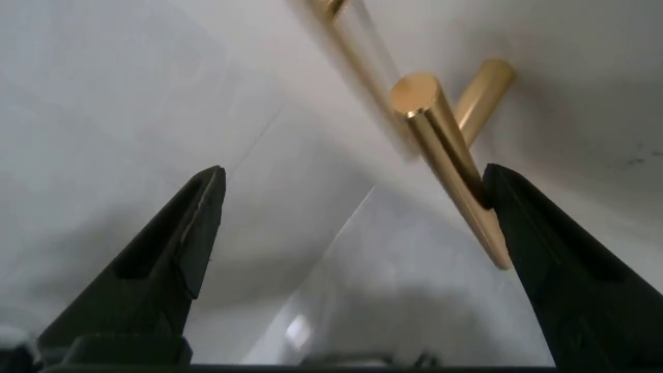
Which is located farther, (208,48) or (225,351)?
(225,351)

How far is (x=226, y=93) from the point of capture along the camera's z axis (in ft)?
1.723

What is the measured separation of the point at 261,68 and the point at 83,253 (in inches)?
15.72

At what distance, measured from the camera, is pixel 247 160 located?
60.8 centimetres

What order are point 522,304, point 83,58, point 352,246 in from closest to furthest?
point 83,58, point 522,304, point 352,246

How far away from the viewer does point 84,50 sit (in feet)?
1.295

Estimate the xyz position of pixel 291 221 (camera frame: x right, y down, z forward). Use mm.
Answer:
(-86, 80, 755)

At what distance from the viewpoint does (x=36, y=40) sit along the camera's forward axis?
1.202 ft

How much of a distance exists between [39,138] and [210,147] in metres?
0.214

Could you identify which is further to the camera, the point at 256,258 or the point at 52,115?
the point at 256,258

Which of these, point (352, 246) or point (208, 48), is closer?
point (208, 48)

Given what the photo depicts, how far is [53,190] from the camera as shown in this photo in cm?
45.2

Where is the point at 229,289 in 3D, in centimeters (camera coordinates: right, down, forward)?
(-22.3, 23.2, 74.9)

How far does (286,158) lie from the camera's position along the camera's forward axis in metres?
0.658

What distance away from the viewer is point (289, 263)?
824 mm

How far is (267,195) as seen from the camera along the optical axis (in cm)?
67.7

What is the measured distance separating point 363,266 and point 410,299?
5.38 inches

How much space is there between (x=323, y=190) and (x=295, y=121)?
19.4 centimetres

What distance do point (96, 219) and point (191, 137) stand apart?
18.5 centimetres

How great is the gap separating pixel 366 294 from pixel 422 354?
171 millimetres

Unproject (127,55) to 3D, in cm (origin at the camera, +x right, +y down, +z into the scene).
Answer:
(-25.4, -16.3, 42.3)

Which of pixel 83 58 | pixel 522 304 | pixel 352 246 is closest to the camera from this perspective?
pixel 83 58

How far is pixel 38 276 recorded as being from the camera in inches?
19.76
